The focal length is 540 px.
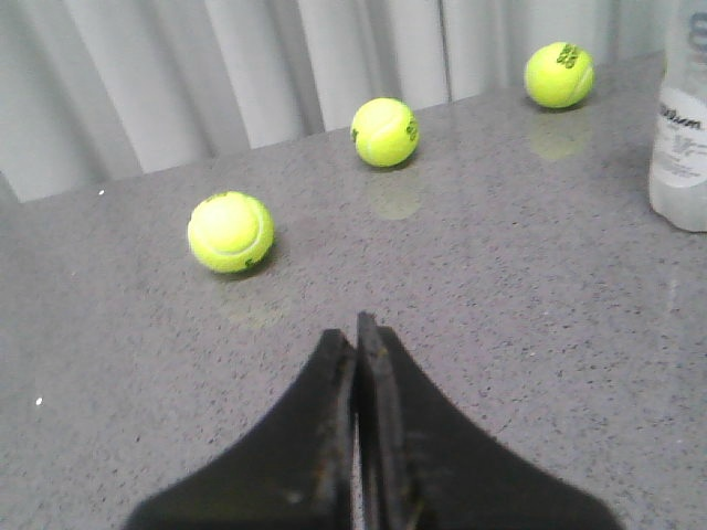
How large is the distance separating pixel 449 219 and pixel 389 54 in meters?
0.27

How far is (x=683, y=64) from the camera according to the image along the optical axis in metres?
0.33

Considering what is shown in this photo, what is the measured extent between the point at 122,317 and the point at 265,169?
0.791ft

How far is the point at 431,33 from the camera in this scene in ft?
2.04

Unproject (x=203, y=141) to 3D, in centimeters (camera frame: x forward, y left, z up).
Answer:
(67.1, 18.6, 12.2)

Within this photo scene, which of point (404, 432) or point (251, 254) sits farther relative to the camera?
point (251, 254)

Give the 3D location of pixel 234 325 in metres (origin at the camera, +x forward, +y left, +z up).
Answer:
(0.405, 0.089, -0.063)

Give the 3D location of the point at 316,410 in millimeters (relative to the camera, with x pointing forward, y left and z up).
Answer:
(84, 6, -26)

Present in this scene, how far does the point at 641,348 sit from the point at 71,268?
0.48m

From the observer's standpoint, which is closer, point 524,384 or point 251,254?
point 524,384

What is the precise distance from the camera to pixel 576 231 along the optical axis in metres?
0.41

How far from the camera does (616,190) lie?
17.50 inches

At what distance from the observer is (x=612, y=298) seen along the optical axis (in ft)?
1.15

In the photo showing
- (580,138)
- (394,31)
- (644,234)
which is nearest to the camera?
(644,234)

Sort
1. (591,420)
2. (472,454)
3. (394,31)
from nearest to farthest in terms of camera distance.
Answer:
(472,454) → (591,420) → (394,31)

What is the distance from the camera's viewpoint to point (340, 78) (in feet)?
2.09

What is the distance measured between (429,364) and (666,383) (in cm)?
12.9

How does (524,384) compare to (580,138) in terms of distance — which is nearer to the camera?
(524,384)

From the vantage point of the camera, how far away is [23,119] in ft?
2.02

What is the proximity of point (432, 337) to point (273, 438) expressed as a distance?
0.946 feet

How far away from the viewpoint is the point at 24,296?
49.7 cm

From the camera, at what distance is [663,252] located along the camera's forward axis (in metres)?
0.37

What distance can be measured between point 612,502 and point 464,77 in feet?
1.69
